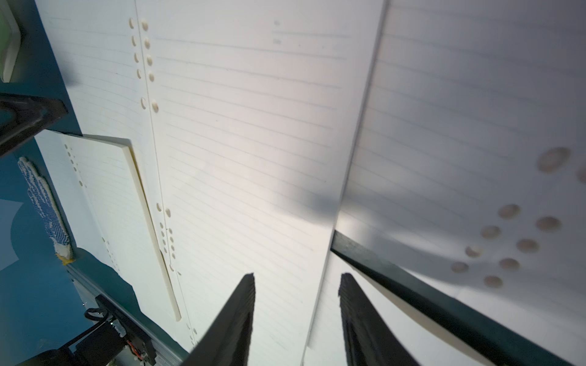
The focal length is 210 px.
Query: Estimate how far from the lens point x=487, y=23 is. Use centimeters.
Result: 6.2 centimeters
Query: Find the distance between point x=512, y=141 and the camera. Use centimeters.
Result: 6.8 centimeters
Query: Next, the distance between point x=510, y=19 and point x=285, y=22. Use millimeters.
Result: 76 millimeters
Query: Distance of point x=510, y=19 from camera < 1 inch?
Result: no
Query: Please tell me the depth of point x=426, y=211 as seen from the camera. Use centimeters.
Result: 8.7 centimeters
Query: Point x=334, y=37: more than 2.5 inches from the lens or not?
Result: yes
